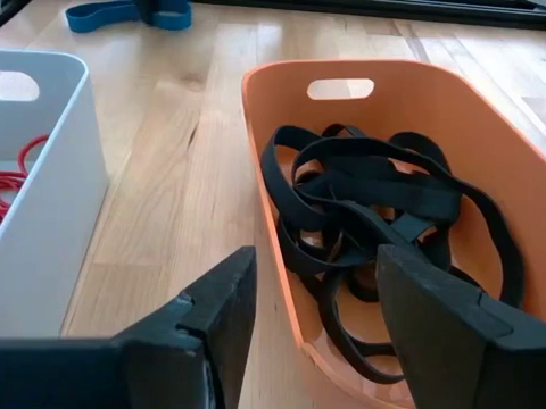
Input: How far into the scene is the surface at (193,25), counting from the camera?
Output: Around 44.2 centimetres
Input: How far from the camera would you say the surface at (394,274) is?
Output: Around 9.0 centimetres
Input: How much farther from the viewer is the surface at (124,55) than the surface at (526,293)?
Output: Around 18.5 centimetres
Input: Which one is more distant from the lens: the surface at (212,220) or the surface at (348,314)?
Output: The surface at (212,220)
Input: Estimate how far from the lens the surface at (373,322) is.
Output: Around 19.8 centimetres
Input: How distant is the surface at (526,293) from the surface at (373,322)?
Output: Around 8.3 centimetres
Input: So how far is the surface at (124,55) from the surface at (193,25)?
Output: Around 10.4 centimetres
